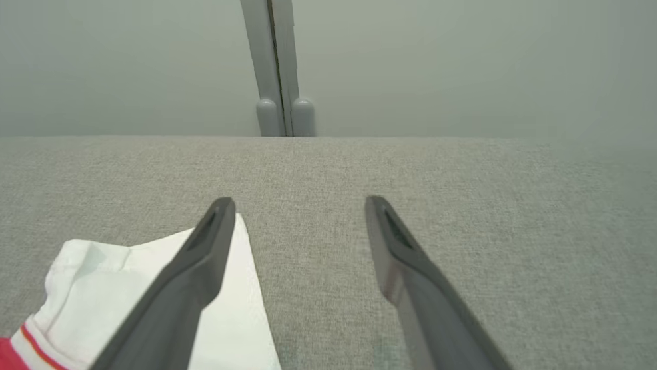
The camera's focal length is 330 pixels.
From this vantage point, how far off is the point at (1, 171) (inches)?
The point at (1, 171) sits about 10.9 inches away.
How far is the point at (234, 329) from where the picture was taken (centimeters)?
Its depth is about 17.9 centimeters.
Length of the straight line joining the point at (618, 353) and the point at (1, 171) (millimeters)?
I get 489 millimeters.
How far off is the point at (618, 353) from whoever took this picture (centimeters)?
Depth: 18.8 centimeters.
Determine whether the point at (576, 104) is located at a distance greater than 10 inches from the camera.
Yes
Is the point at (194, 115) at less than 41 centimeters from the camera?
No
